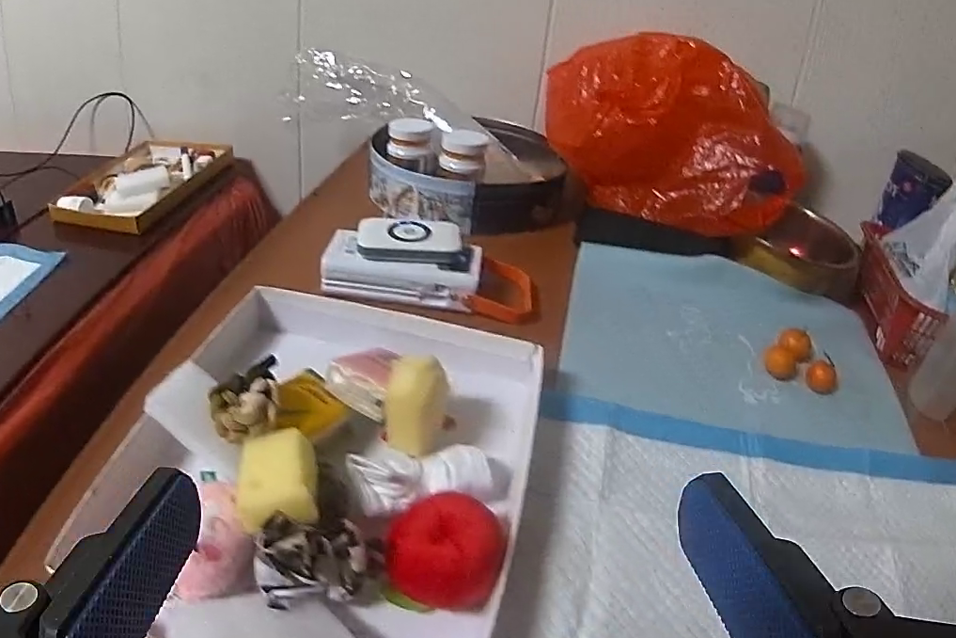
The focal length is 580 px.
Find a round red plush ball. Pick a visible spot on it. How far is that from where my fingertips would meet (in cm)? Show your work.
Where the fingertips would meet: at (437, 472), depth ~ 13.1 cm
Round red plush ball: at (446, 549), depth ~ 28.9 cm
Ahead = object depth - fingertip depth = 28.9 - 13.1 = 15.8 cm
Right of the fingertips ~ 0.5 cm
Down from the fingertips ~ 8.5 cm
Total distance = sqrt(ahead**2 + right**2 + down**2) = sqrt(15.8**2 + 0.5**2 + 8.5**2) = 17.9 cm
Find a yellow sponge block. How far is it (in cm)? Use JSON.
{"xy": [279, 480], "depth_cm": 30.2}
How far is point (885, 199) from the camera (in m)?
0.702
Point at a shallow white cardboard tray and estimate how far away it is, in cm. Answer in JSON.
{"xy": [296, 309], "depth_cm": 48.8}
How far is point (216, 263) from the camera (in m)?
0.862
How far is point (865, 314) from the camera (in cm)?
60.3
